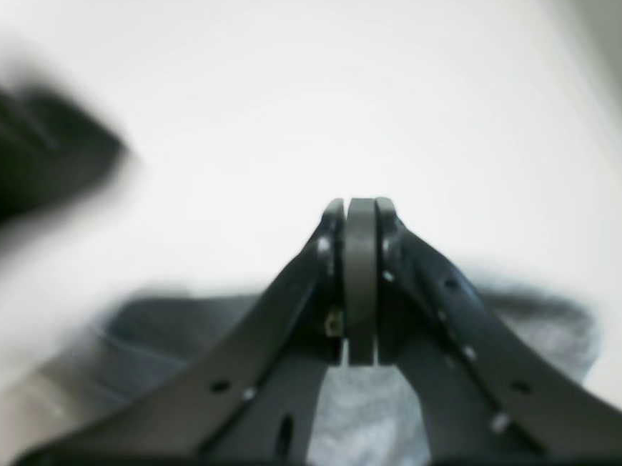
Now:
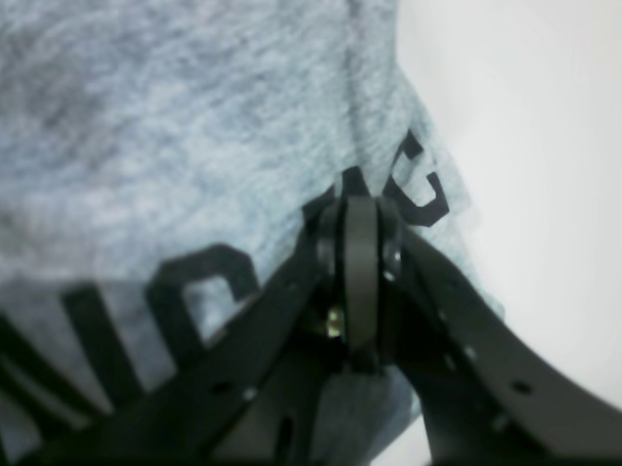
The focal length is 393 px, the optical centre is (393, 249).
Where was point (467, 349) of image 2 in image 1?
on the gripper
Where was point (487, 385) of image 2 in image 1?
on the gripper
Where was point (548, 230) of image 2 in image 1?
out of view
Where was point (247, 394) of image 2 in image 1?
on the gripper
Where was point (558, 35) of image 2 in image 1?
hidden
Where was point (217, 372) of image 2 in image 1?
on the gripper
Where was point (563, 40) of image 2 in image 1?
hidden
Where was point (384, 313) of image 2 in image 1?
on the gripper
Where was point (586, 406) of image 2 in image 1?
on the gripper
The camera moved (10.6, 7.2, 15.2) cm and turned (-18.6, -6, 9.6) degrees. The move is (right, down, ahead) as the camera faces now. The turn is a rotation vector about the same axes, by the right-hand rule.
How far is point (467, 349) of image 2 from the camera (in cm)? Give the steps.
Same point in image 1: it moves with the camera, so can't triangulate
Estimated depth ≈ 6.6 cm
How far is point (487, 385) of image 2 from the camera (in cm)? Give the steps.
Same point in image 1: it moves with the camera, so can't triangulate
Estimated depth ≈ 5.9 cm
